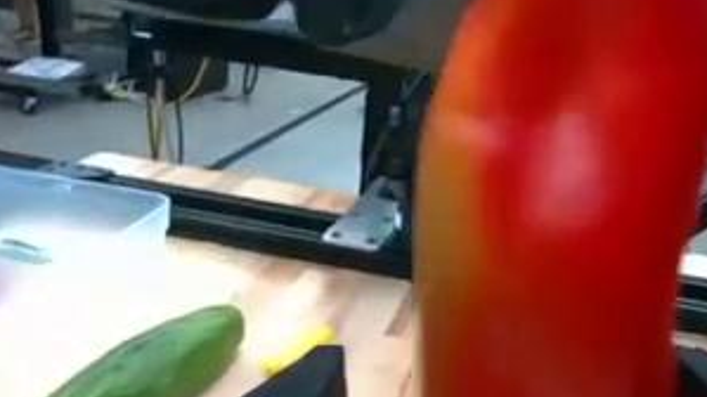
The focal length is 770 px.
[INFO] estimated 3D distance, the spot at pixel (91, 62) to the spot at pixel (218, 112): 0.90m
[INFO] estimated 3D distance, the spot at pixel (117, 124) to the spot at pixel (39, 5): 1.08m
[INFO] estimated 3D distance, the spot at pixel (641, 223) to the spot at pixel (325, 320): 0.51m
[INFO] camera depth of the spot at pixel (117, 124): 3.93m
[INFO] the spot at pixel (91, 62) camera depth: 4.57m
